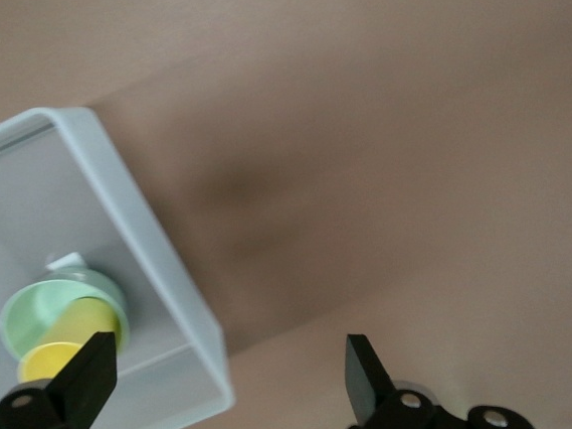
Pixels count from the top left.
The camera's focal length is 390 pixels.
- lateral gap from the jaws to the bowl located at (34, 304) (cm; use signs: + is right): -23
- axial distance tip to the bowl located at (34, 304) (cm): 24
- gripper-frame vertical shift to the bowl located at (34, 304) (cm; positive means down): 8
